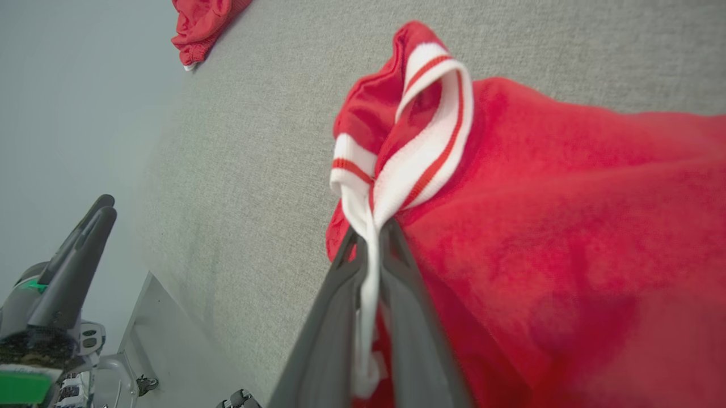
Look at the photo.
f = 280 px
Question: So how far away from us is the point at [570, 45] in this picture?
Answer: ~13.0 cm

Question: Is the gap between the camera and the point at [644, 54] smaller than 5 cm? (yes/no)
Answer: no

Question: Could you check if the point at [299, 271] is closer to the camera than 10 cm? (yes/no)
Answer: no

